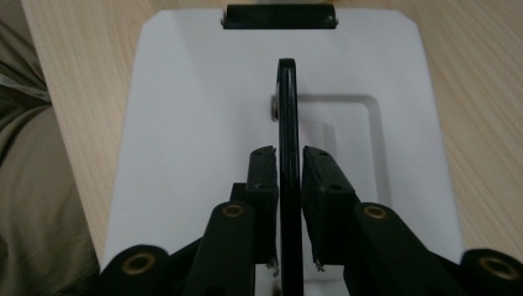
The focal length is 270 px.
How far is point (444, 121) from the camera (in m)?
0.179
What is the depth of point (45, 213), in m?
0.249
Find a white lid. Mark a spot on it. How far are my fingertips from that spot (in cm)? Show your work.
Where the fingertips would meet: at (282, 163), depth ≈ 11.2 cm
White lid: at (185, 122), depth ≈ 14.7 cm
Ahead = object depth - fingertip depth = 14.7 - 11.2 = 3.5 cm
Right of the fingertips ≈ -5.0 cm
Down from the fingertips ≈ -2.0 cm
Total distance = √(ahead² + right² + down²) = √(3.5² + (-5.0)² + (-2.0)²) = 6.4 cm
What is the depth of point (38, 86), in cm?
33.2
